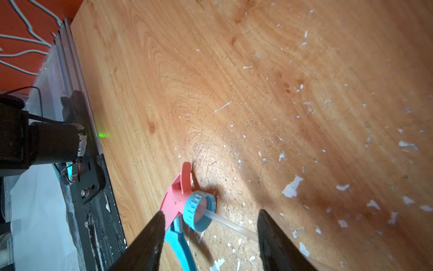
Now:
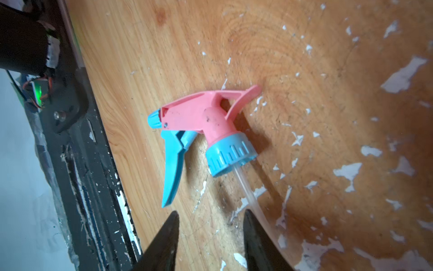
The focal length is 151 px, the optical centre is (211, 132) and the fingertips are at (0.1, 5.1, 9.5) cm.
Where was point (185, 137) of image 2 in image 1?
[175, 225]
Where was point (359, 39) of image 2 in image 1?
[266, 160]
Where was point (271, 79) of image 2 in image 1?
[220, 179]
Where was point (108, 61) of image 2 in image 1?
[119, 153]
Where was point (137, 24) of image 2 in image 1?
[137, 130]
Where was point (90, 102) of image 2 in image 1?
[106, 181]
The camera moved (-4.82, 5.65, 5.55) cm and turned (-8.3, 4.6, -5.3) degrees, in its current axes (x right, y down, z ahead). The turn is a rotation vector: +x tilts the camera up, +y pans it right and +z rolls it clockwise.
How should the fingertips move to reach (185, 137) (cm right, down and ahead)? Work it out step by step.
In image 1: (175, 225)
Lens distortion: small, but non-square pixels can throw off triangulation
Estimated depth ≈ 11.6 cm
Right of the camera = (x - centre x) × depth / focal length = (185 - 211) × 11.6 / 151 = -2.0 cm
Down from the camera = (y - centre y) × depth / focal length = (137 - 132) × 11.6 / 151 = 0.4 cm
Offset = (right, down, depth) - fingertips = (-2.0, 0.4, 11.6) - (0.1, 5.1, 9.5) = (-2.1, -4.7, 2.1) cm
Would closing now pinch that exact spot? no
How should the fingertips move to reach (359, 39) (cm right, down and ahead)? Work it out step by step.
In image 1: (266, 160)
Lens distortion: small
With the camera's turn undone = (266, 160) rotated by (8.3, -4.6, 5.3) degrees = (250, 142)
Disparity in x = 250 - 359 = -109 px
Pixels from centre = 250 - 211 = 39 px
Depth = (focal length × move right - pixels from centre × move ahead) / disparity = (151 × (-4.82) - 39 × 5.55) / (-109) = (-727.82 - 216.45) / (-109) = -944.27 / (-109) = 8.7 cm
Right of the camera ≈ 8.5 cm
Down from the camera ≈ -4.9 cm
Offset = (right, down, depth) - fingertips = (8.5, -4.9, 8.7) - (0.1, 5.1, 9.5) = (8.4, -10.0, -0.8) cm
Would closing now pinch that exact spot? no
